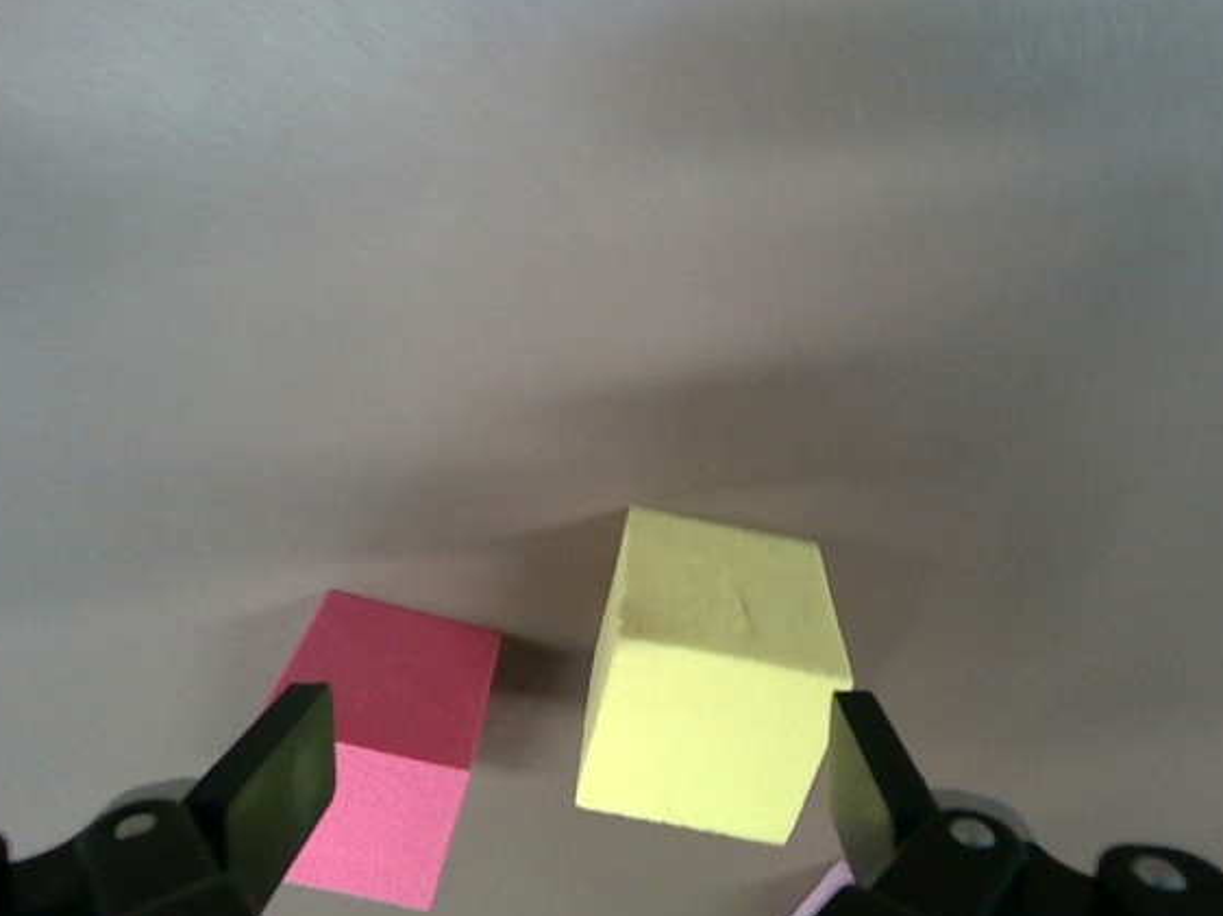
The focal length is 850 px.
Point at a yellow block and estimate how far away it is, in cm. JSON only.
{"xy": [719, 673], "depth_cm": 20.5}
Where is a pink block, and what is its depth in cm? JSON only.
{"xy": [408, 673], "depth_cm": 25.9}
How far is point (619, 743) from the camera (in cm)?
21.6
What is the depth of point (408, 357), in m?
0.244
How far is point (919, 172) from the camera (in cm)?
22.2
